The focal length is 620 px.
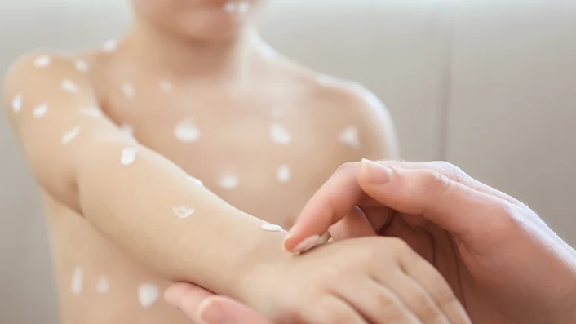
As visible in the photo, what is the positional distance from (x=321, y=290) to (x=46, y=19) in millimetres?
639

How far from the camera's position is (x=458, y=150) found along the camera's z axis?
0.83 m

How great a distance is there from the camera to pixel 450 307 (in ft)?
1.07

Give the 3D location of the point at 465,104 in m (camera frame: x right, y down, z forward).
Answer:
(0.24, -0.08, 0.83)

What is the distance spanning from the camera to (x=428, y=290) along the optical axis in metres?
0.33

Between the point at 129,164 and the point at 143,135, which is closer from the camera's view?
the point at 129,164

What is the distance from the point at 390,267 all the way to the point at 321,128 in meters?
0.32

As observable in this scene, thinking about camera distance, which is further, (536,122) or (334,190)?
(536,122)

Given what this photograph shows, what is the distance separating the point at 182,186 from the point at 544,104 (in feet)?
1.79

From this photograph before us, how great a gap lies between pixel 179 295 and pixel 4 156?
0.50m

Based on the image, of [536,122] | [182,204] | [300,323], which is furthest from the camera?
[536,122]

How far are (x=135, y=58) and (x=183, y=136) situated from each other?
0.09 m

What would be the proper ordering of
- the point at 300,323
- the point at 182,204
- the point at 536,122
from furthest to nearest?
the point at 536,122 > the point at 182,204 > the point at 300,323

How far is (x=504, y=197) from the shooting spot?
1.29 feet

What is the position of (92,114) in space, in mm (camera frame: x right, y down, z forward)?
(-165, -40, 524)

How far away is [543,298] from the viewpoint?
379mm

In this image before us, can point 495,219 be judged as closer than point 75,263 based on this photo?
Yes

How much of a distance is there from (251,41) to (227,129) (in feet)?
0.38

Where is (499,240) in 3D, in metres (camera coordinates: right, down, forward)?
(0.12, 0.05, 0.36)

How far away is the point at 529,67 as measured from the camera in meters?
0.80

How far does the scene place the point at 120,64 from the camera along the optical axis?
23.9 inches

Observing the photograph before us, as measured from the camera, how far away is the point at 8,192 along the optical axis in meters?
0.79

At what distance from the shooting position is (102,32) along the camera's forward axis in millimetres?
829
